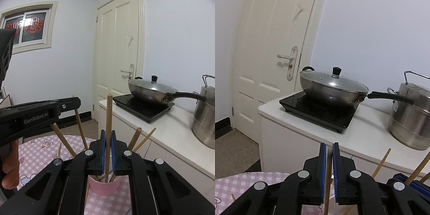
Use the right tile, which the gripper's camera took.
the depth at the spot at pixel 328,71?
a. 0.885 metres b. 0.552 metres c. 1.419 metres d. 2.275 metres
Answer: a
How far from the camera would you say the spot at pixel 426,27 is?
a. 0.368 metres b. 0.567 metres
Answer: b
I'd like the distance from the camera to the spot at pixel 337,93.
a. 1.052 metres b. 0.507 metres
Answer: b
